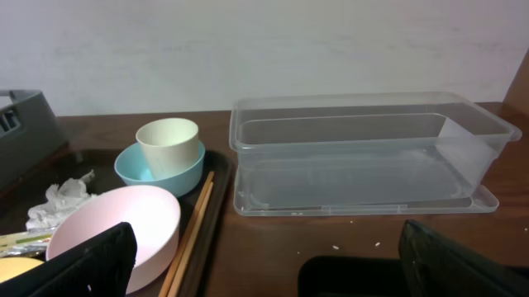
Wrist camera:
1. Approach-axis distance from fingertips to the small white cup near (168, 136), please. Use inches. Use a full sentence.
The axial distance from the jaws to the small white cup near (168, 136) is 10.7 inches.
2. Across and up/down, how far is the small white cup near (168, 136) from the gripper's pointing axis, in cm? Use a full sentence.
The in-plane displacement from the gripper axis to the small white cup near (168, 136) amounts to 13.2 centimetres left and 6.9 centimetres down.
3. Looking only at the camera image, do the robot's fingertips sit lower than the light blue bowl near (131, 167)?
Yes.
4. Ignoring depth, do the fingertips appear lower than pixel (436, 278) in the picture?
No.
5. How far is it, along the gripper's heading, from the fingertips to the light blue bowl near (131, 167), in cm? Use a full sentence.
The forward offset of the light blue bowl near (131, 167) from the gripper's fingertips along the gripper's pointing direction is 24.8 centimetres.
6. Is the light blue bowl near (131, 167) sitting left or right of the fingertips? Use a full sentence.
In this image, the light blue bowl near (131, 167) sits on the gripper's left.
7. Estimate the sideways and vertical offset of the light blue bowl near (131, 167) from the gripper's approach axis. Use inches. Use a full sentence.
The in-plane displacement from the gripper axis to the light blue bowl near (131, 167) amounts to 7.1 inches left and 4.2 inches down.
